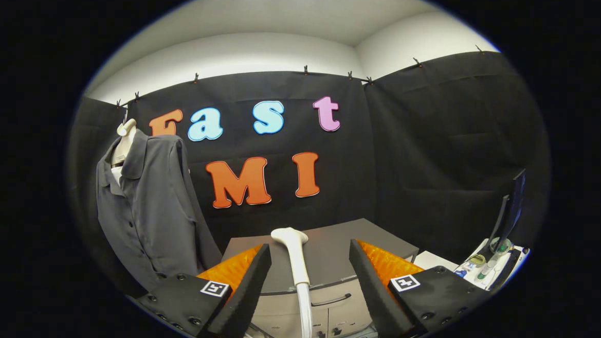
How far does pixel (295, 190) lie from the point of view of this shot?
39.5 inches

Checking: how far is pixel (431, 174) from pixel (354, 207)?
24.0 inches

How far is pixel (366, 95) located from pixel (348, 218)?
45.2 inches

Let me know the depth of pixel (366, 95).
46.3 inches

